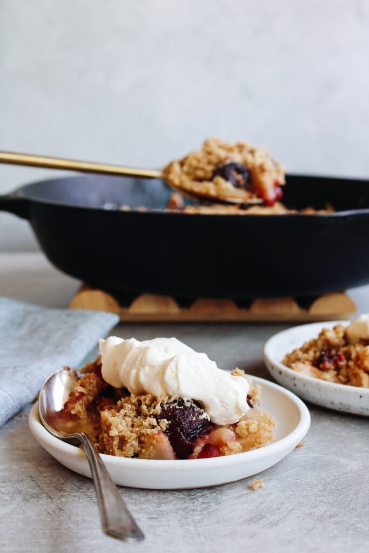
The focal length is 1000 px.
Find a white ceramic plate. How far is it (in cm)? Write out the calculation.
Location: (193, 469)
Edges: (60, 462), (303, 436)
Apparent size = √((303 - 60)² + (462 - 436)²) = 244 px
Actual size ≈ 12.5 cm
Distance from the camera = focal length · actual size / apparent size = 1000 · 12.5 / 244 = 51.2 cm
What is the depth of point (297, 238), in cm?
75.5
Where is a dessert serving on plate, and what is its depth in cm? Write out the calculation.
Location: (165, 402)
Edges: (72, 391), (275, 420)
Apparent size = √((275 - 72)² + (420 - 391)²) = 205 px
Actual size ≈ 10.7 cm
Distance from the camera = focal length · actual size / apparent size = 1000 · 10.7 / 205 = 52.2 cm
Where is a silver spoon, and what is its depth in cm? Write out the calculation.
Location: (99, 473)
Edges: (46, 378), (131, 541)
Apparent size = √((131 - 46)² + (541 - 378)²) = 184 px
Actual size ≈ 8.8 cm
Distance from the camera = focal length · actual size / apparent size = 1000 · 8.8 / 184 = 47.8 cm
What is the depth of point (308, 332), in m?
0.718
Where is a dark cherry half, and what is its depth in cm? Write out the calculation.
Location: (184, 425)
Edges: (181, 399), (186, 458)
Apparent size = √((186 - 181)² + (458 - 399)²) = 59 px
Actual size ≈ 3.0 cm
Distance from the camera = focal length · actual size / apparent size = 1000 · 3.0 / 59 = 50.8 cm
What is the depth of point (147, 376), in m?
0.529
